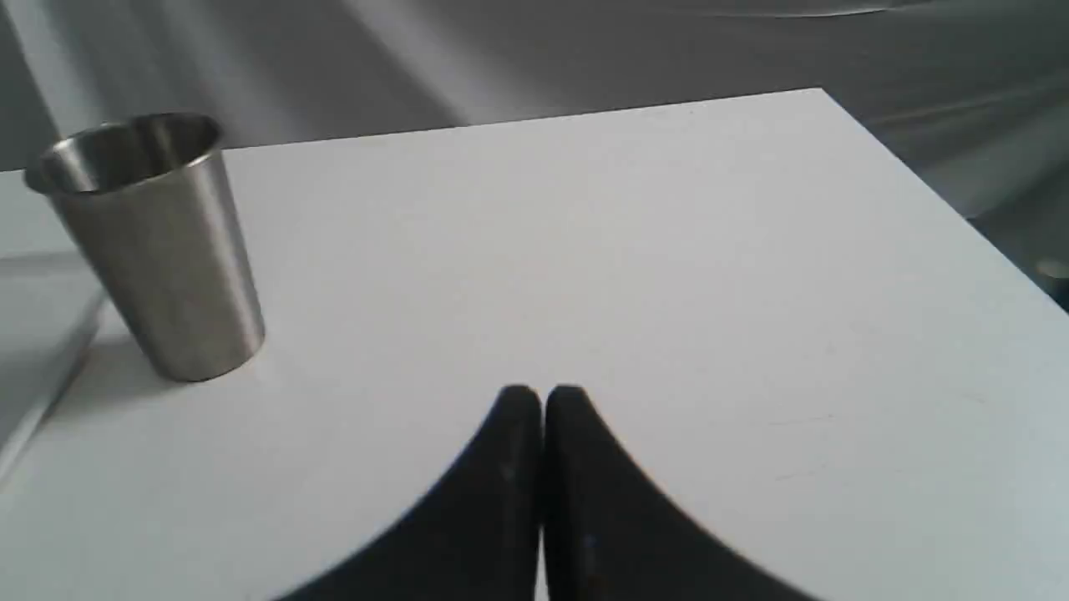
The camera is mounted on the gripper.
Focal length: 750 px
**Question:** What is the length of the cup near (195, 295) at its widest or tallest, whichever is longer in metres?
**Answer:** 0.139 m

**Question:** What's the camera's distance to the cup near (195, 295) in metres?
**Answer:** 0.379 m

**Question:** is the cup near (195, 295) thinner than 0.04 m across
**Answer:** no

